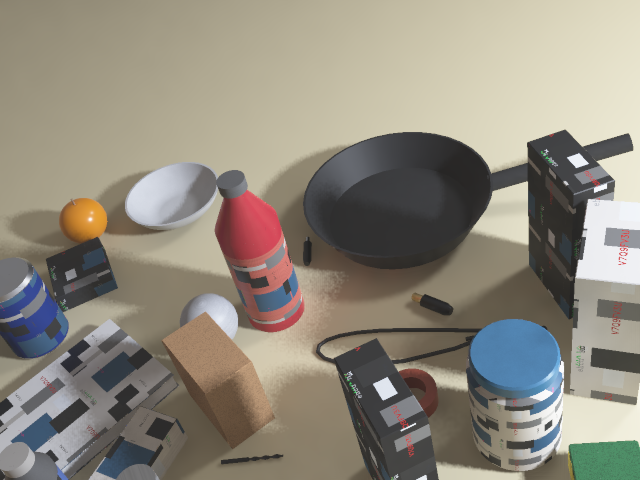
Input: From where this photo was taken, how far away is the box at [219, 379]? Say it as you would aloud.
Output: seventy-five centimetres
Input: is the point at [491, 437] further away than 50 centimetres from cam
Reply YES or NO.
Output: YES
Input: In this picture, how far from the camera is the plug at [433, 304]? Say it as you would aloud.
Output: eighty-eight centimetres
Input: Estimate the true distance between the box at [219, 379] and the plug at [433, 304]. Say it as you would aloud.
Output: twenty-seven centimetres
